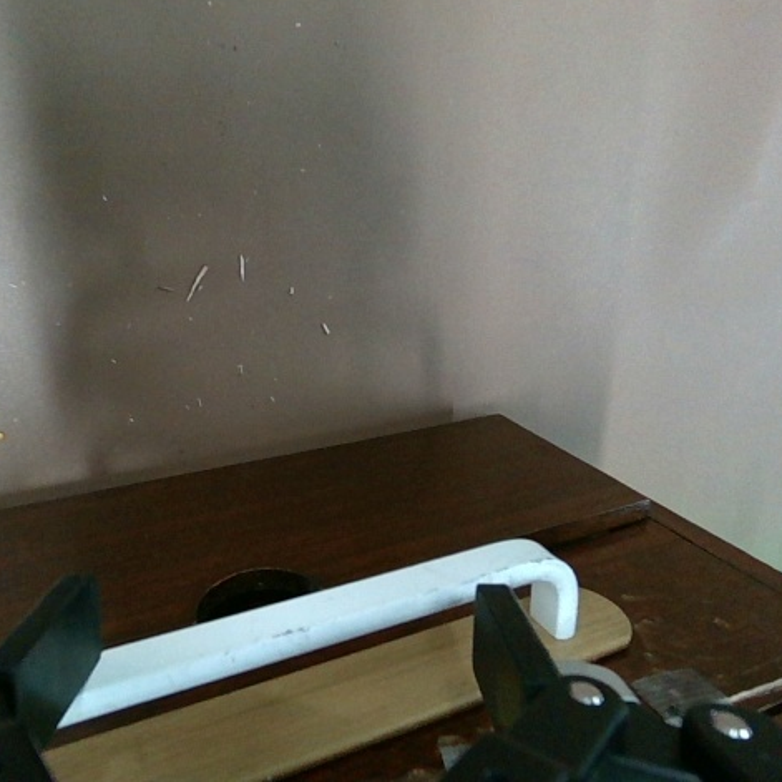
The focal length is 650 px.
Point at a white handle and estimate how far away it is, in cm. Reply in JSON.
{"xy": [146, 669], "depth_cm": 14.6}
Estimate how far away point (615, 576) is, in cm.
22.2
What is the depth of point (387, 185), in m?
0.295
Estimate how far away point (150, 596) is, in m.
0.217
